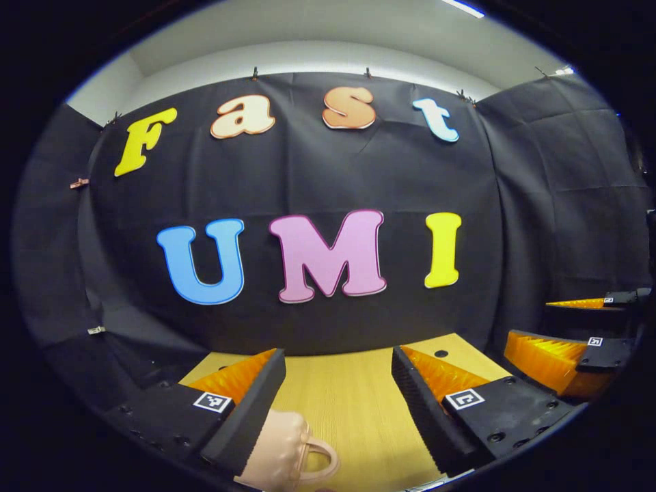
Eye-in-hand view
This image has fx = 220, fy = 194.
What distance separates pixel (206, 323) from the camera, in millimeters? ~708 millimeters
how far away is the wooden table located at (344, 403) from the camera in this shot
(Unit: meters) ~0.467 meters
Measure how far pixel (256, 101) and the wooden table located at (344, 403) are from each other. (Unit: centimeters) ~118.7 centimeters
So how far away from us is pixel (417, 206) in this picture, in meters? ~0.698 meters
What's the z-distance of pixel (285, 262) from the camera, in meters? ~0.693 meters
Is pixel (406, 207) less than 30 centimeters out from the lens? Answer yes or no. no
